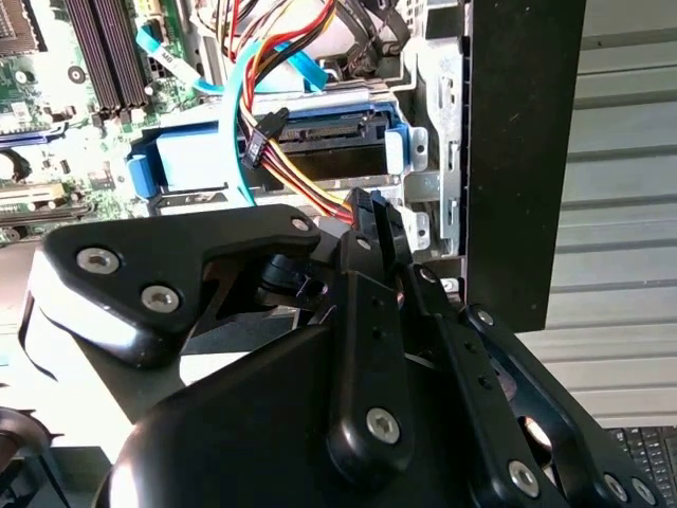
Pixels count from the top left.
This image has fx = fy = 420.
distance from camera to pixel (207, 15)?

approx. 27.0 centimetres

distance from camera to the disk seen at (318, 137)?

approx. 17.0 centimetres

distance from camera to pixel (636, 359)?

approx. 40.5 centimetres

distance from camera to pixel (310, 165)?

approx. 17.4 centimetres

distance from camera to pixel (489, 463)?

approx. 6.9 centimetres

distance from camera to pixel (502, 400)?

approx. 8.5 centimetres

